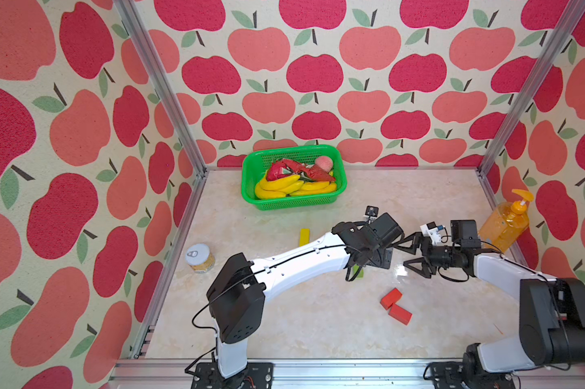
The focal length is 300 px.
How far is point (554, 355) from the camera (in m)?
0.440
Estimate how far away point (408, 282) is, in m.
0.932
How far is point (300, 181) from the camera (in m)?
1.053
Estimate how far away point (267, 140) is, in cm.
116.9
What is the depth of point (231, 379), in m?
0.639
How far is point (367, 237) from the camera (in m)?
0.630
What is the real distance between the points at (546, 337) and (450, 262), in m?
0.335
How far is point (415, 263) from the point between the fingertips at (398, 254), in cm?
6.2
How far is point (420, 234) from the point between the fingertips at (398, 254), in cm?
10.5
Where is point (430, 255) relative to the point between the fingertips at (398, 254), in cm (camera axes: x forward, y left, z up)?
-8.0, -6.8, 1.3
